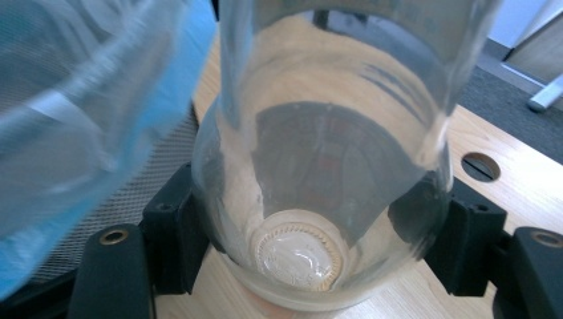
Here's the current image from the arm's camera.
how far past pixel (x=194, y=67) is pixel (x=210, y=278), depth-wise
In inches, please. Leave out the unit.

5.9

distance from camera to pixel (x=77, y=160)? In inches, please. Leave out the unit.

4.7

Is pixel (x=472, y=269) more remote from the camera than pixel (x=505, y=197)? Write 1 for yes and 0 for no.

0

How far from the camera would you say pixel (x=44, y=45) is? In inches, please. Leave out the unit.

10.4

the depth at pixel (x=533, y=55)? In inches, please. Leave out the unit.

55.7

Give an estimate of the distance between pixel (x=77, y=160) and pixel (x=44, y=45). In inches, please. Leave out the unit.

8.8

